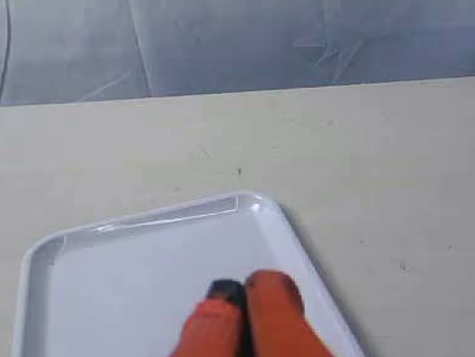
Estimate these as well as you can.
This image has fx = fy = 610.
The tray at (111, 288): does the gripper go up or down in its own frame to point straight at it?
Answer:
down
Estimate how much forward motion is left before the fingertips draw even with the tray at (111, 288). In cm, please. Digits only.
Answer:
27.3
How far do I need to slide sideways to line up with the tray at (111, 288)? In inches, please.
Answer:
left 3.5
